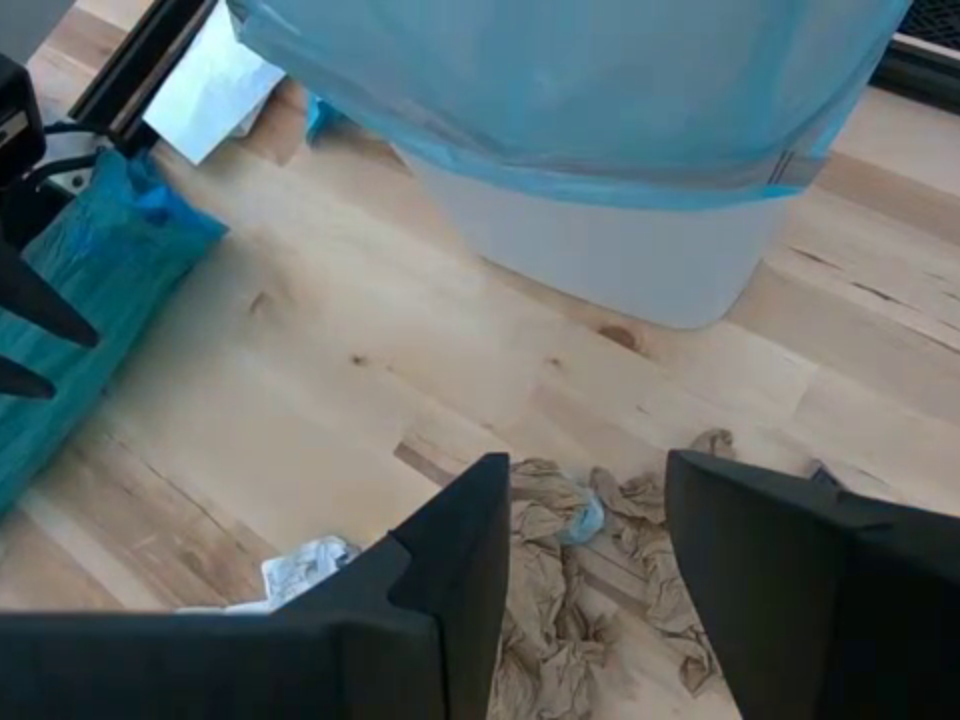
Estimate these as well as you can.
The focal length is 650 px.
| the pale-blue bag at (629, 103) lateral displacement relative to the gripper | Right: 1.6 cm |
| the pale-blue bag at (629, 103) forward distance from tips along the approach axis | 8.4 cm |
| Fingers up or down in cam image for the pale-blue bag at (629, 103) | Up |
